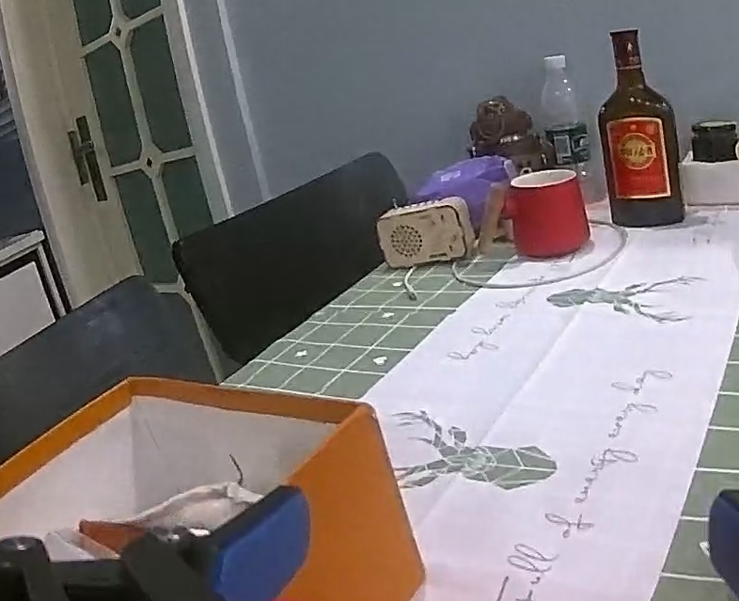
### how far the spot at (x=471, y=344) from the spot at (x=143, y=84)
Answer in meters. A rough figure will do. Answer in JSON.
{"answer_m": 1.36}

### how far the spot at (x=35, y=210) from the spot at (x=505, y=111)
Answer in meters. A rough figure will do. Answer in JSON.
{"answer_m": 1.53}

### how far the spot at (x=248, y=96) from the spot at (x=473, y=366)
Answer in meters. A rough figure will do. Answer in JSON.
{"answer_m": 0.93}

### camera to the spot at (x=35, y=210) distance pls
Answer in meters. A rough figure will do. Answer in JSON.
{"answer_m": 1.94}

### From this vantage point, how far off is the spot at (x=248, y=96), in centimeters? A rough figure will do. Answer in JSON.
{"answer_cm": 134}

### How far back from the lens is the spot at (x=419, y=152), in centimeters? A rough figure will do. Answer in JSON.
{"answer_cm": 118}

